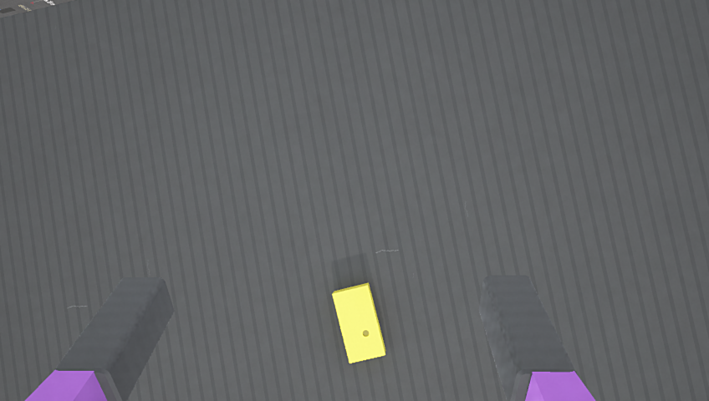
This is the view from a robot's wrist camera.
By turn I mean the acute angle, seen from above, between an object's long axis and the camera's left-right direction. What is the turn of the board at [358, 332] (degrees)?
76
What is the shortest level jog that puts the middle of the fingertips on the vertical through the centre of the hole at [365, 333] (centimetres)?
9
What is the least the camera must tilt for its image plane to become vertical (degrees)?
84
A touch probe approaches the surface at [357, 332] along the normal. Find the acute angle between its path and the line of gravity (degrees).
0
